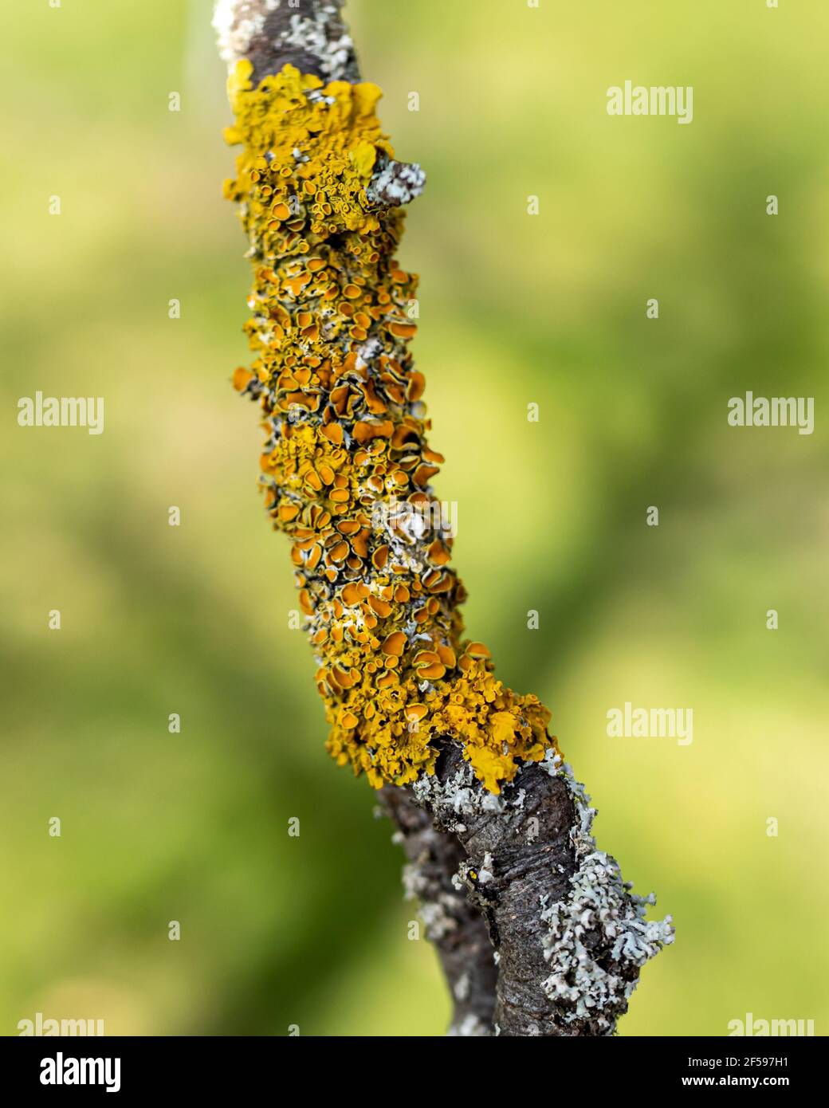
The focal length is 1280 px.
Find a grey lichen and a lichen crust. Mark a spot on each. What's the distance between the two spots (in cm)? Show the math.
Grey lichen: at (596, 928), depth: about 10.4 cm
Lichen crust: at (358, 437), depth: about 11.2 cm
Gap in the image plane: about 4.5 cm
Depth gap = 11.2 - 10.4 = 0.8 cm
Straight-line distance = sqrt(gap in the image plane^2 + depth gap^2) = sqrt(4.5^2 + 0.8^2) = 4.6 cm
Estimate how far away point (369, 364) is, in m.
0.113
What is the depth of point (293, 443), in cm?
11.2
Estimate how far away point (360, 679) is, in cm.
11.1
